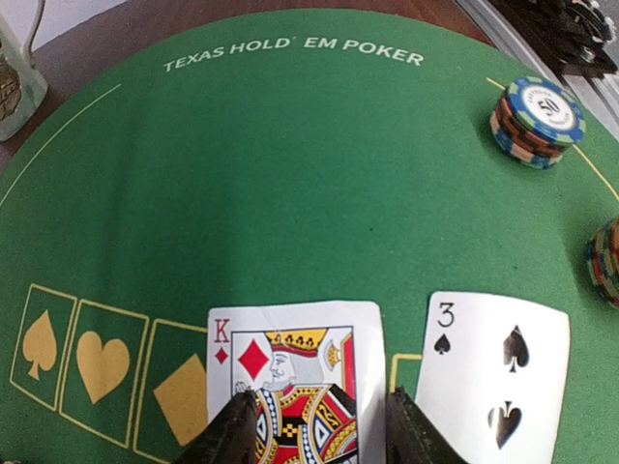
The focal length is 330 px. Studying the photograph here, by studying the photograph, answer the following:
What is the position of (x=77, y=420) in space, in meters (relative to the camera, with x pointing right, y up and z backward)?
(-0.103, -0.076, -0.098)

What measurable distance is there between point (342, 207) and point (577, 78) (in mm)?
192

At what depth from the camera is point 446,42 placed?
0.539 feet

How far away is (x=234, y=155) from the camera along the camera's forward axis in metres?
0.141

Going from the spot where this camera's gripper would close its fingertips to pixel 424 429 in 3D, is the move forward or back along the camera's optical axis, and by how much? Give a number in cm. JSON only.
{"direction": "back", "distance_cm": 2.6}

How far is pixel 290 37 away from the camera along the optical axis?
0.177 metres

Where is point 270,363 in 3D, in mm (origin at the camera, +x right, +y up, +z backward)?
(-16, -40, -101)

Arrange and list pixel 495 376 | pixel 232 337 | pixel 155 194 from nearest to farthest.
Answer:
pixel 495 376 < pixel 232 337 < pixel 155 194

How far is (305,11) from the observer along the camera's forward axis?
190 mm

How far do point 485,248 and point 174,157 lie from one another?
144mm

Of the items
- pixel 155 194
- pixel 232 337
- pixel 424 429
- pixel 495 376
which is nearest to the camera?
pixel 424 429

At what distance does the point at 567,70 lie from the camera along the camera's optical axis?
0.150m

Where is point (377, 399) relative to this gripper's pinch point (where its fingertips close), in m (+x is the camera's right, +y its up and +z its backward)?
(0.018, 0.002, 0.000)

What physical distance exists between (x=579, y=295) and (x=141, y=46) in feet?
1.062

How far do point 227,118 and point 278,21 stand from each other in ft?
0.319

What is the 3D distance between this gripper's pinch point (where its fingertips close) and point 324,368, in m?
0.013

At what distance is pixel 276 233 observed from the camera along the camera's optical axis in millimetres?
123

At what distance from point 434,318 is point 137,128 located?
177 mm

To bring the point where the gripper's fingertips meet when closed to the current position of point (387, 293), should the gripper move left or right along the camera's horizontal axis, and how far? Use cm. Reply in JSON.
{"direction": "right", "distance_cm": 2.3}

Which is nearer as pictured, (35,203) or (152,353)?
(152,353)

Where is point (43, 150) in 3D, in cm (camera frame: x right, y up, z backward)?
(-19.7, 6.5, -16.8)

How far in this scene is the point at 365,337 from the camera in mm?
103

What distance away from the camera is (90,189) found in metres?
0.145

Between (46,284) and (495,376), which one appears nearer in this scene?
(495,376)

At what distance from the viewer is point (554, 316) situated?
94 mm

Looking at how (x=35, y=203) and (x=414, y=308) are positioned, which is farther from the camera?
(x=35, y=203)

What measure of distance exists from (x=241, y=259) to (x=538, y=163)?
0.439ft
